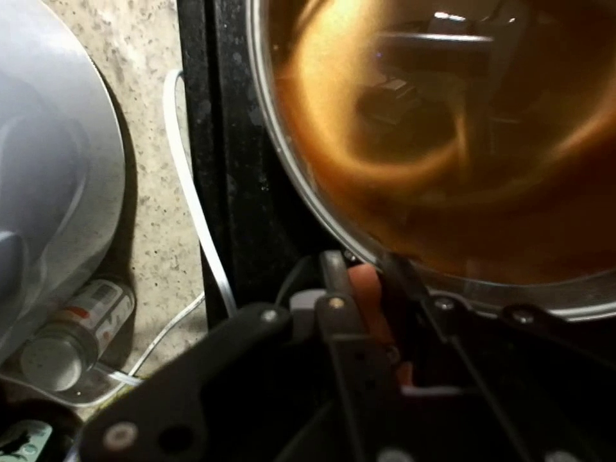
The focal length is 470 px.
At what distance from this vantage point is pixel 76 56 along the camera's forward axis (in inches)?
11.26

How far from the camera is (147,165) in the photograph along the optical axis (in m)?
0.361

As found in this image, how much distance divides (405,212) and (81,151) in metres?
0.199

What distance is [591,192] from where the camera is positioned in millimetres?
285

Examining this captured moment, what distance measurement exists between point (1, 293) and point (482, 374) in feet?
0.607

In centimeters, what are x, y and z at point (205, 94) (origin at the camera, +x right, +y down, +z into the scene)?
(-6.6, -8.8, 29.9)

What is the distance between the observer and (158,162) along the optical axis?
360 mm

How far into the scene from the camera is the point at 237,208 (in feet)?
1.081

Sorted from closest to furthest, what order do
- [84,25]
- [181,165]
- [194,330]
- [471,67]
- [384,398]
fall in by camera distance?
[384,398] < [181,165] < [471,67] < [84,25] < [194,330]

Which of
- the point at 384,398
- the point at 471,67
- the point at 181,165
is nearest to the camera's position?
the point at 384,398

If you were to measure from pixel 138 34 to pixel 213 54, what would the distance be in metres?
0.076

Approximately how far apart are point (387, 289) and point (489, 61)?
19.9 centimetres

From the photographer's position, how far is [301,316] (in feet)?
0.426

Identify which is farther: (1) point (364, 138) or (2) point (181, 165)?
(1) point (364, 138)

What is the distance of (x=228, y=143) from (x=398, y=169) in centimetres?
11.4

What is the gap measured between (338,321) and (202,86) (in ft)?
0.736

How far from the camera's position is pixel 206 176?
0.315m

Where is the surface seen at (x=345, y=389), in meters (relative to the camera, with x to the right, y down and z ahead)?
(0.007, 0.030, 0.088)

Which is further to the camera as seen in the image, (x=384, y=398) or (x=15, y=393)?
(x=15, y=393)

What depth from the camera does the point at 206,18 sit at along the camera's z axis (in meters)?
0.289

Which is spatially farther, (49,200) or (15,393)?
(15,393)

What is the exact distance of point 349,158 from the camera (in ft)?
0.997

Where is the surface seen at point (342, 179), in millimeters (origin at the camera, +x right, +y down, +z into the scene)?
(22, -32, 297)
